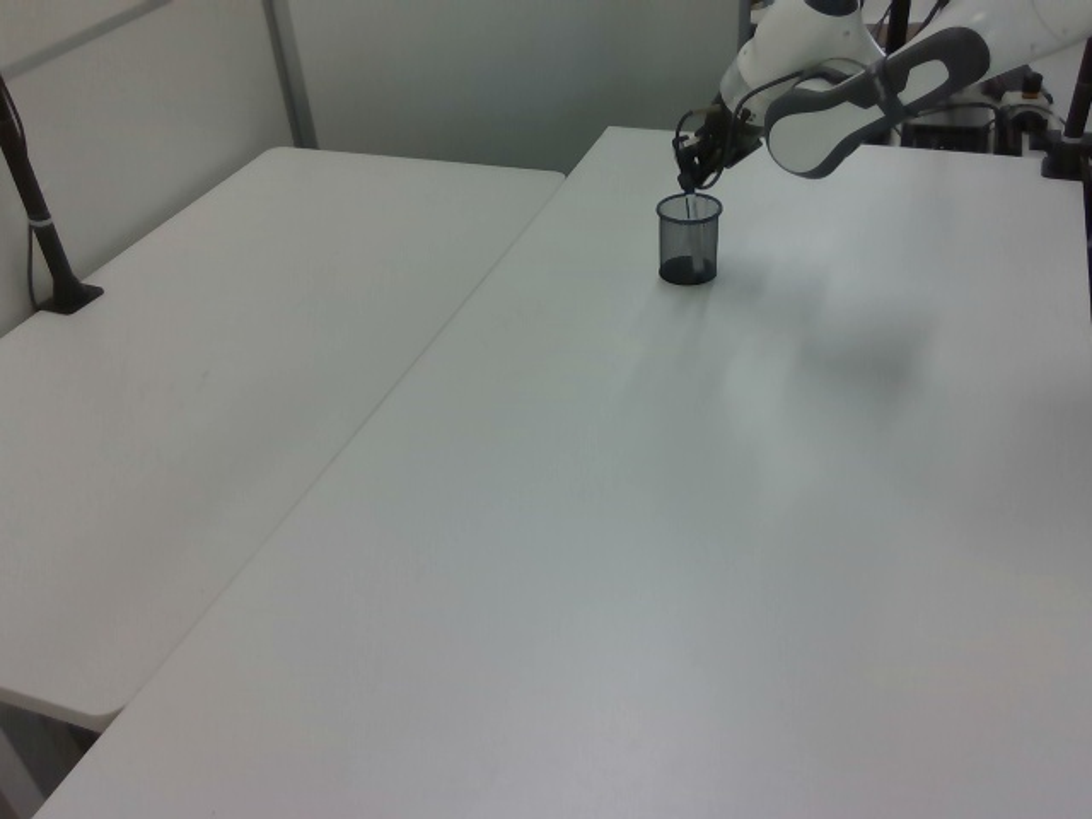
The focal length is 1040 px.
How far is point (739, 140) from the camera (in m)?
1.297
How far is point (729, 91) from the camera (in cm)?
124.6
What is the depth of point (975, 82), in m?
1.003
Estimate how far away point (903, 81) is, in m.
1.022
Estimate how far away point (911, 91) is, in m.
1.023
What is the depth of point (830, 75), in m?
1.128
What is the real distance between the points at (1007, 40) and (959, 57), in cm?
4.3
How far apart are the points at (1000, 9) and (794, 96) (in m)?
0.219
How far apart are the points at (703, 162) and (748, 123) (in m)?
0.102
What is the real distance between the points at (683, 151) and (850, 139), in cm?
28.2
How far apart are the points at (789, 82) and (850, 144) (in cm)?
14.5
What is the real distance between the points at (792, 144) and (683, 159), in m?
0.243
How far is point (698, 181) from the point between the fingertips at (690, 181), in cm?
1.2
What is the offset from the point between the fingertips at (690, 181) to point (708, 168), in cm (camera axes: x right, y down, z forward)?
2.2, -1.2, -2.8
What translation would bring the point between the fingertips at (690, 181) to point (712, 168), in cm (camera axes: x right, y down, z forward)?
2.5, -1.1, -3.4
